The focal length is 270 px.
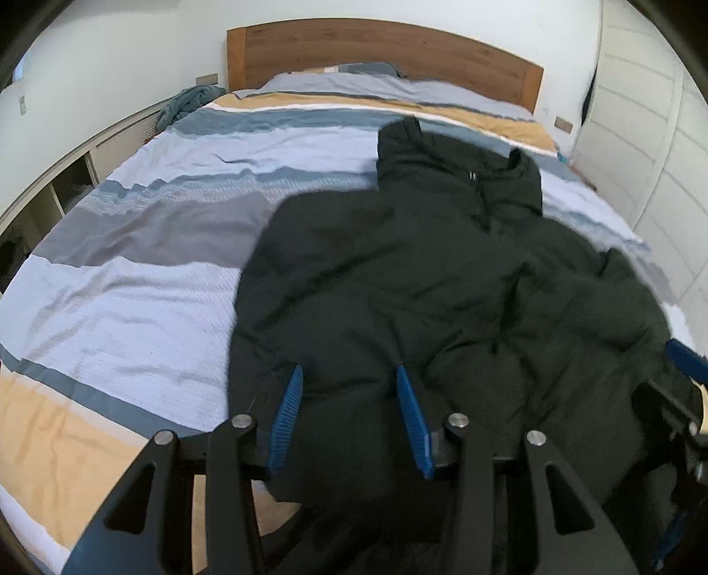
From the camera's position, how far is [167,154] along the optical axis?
525 millimetres

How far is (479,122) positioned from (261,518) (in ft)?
4.63

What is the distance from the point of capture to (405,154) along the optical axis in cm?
36.0

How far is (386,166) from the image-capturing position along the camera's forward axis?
37.1 cm

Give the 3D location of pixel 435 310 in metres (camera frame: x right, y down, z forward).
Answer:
(0.053, 0.008, 0.163)

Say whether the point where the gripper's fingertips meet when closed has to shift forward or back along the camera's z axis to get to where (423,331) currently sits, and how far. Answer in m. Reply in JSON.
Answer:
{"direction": "forward", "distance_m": 0.027}

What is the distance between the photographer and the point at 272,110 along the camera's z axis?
817 mm

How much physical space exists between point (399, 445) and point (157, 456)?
0.363 feet

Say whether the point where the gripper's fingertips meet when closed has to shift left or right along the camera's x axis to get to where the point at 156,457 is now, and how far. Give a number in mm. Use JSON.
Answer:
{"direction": "left", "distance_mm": 53}

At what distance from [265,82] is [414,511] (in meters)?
1.80

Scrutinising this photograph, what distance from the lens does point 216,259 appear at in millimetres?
285

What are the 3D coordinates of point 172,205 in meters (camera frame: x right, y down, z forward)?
(-0.294, -0.152, 0.361)

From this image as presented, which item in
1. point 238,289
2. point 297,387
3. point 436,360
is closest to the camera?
point 297,387

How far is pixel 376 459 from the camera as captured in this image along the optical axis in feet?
0.39

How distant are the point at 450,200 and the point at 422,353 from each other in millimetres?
246

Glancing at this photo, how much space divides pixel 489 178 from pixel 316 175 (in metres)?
0.29

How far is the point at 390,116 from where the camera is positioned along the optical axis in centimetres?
80.6

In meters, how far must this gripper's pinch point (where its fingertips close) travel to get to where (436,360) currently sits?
0.06

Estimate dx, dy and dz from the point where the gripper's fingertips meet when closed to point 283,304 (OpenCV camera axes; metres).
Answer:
(-0.042, -0.031, 0.039)

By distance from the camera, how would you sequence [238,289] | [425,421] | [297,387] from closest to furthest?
[425,421] → [297,387] → [238,289]

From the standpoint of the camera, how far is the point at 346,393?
139mm

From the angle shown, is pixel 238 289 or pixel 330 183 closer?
pixel 238 289

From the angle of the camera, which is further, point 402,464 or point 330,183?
point 330,183

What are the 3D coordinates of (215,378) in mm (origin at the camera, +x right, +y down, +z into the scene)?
(-110, 66, 196)

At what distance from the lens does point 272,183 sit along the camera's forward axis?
1.360 feet

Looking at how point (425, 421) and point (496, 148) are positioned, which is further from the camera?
point (496, 148)

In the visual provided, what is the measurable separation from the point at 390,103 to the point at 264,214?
39.35 inches
